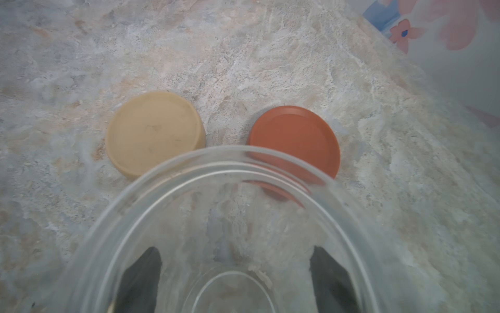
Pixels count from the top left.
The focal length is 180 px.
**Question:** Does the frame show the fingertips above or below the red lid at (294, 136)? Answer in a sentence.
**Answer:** In the frame, the fingertips are below the red lid at (294, 136).

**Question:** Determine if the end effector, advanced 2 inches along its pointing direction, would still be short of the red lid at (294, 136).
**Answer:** yes

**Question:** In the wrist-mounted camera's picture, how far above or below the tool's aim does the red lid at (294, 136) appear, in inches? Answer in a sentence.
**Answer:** Jog 1.2 inches up.

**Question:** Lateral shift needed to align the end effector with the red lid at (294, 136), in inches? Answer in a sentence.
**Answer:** It's 2.0 inches to the right.

